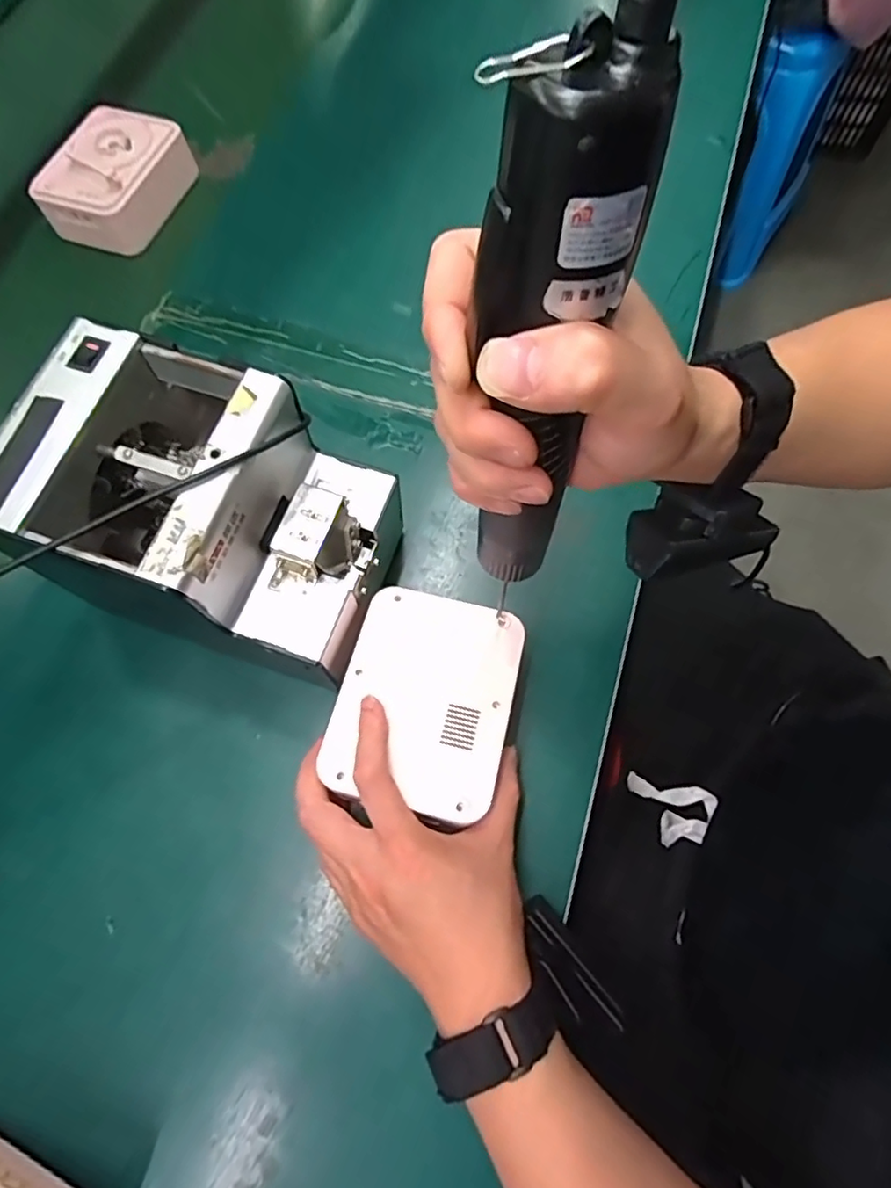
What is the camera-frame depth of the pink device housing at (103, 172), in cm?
54.6
